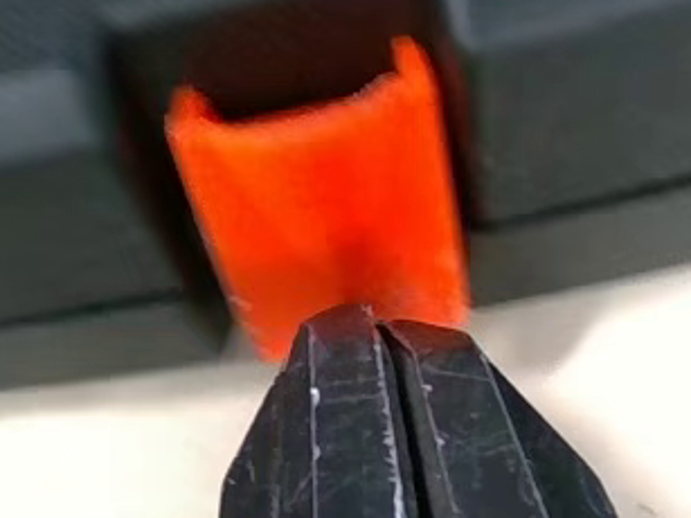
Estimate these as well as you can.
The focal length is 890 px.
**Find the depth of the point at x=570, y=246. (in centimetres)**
About 11.1 centimeters.

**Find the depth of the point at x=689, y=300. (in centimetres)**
About 12.3 centimeters.

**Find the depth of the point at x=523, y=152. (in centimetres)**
About 9.1 centimeters.

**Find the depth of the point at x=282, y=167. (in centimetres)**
About 8.6 centimeters.

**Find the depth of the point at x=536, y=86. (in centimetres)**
About 8.3 centimeters.

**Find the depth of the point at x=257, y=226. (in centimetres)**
About 9.2 centimeters.

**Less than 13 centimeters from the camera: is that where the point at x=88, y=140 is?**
Yes.

